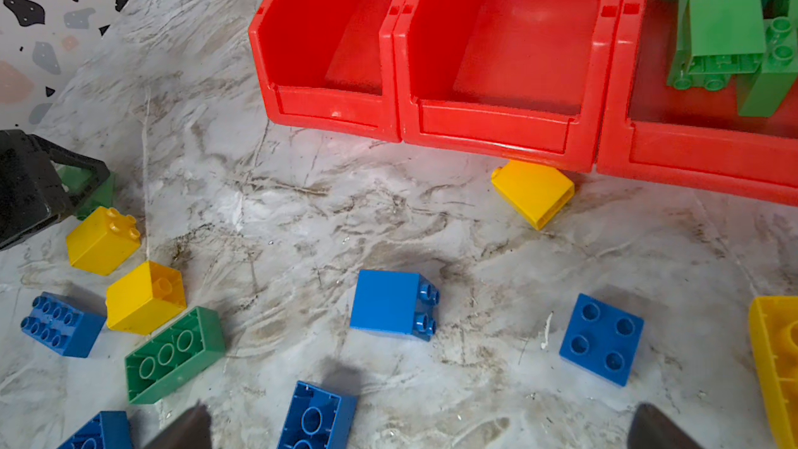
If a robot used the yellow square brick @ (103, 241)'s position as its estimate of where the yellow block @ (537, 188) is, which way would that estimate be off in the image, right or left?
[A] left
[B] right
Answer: A
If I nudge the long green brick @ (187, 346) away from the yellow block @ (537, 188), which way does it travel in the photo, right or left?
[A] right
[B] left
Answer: B
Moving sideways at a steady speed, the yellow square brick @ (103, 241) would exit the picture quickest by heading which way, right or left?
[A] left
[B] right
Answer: A
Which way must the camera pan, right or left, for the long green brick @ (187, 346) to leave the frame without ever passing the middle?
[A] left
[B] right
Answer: B
